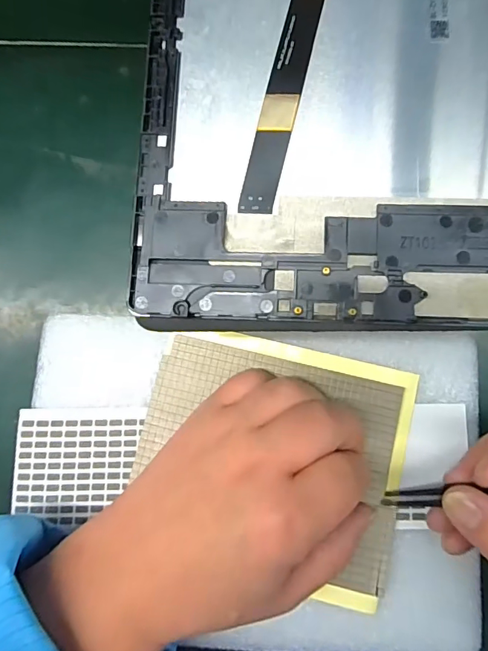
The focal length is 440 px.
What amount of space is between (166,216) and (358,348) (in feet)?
0.436

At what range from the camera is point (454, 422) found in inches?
9.44

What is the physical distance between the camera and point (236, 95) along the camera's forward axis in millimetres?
171

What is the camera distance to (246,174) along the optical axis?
0.170 meters

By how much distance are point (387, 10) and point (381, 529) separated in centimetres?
25.0

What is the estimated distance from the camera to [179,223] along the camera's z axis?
171mm

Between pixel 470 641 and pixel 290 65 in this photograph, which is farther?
pixel 470 641

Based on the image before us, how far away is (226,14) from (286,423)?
18.0 centimetres

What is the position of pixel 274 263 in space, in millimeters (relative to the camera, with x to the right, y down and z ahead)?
(12, -24, 165)

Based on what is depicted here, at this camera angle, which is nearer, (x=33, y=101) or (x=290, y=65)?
(x=290, y=65)

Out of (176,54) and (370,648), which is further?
(370,648)

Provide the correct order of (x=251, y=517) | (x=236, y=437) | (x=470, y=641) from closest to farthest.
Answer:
(x=251, y=517) → (x=236, y=437) → (x=470, y=641)

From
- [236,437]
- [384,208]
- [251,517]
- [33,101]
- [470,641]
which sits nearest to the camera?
[384,208]

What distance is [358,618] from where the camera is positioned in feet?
0.815

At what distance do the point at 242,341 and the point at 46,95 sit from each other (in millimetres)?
205

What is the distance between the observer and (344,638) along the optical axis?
0.815 ft

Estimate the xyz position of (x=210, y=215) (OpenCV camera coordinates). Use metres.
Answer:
(-0.012, -0.043, 0.169)

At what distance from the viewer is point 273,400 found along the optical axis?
0.710 ft

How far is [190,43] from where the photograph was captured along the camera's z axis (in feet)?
0.572

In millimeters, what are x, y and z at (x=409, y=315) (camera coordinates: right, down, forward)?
(62, -5, 159)

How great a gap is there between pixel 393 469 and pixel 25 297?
0.777 feet

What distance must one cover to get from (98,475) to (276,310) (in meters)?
0.160

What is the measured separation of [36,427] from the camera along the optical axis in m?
0.271
